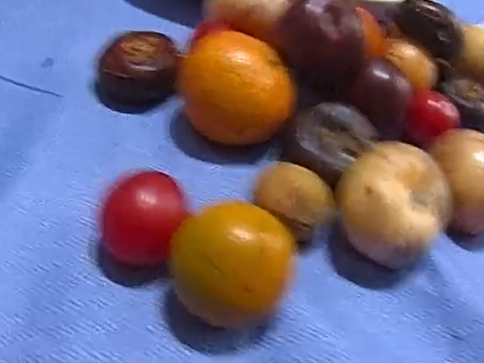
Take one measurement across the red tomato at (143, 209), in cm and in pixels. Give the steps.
True span ≈ 3.2 cm
Edge pixels: (116, 263), (163, 172)
Span in the image = √((163 − 116)² + (263 − 172)²) = 102 px
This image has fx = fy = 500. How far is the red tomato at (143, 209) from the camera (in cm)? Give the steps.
Depth = focal length × true span ÷ span in the image = 500 × 3.2 ÷ 102 = 15.7 cm
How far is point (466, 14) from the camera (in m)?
0.34
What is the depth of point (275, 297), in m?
0.14
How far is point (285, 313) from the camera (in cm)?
16.0
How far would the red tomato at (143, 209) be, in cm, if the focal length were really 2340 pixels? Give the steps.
Depth = focal length × true span ÷ span in the image = 2340 × 3.2 ÷ 102 = 73.4 cm
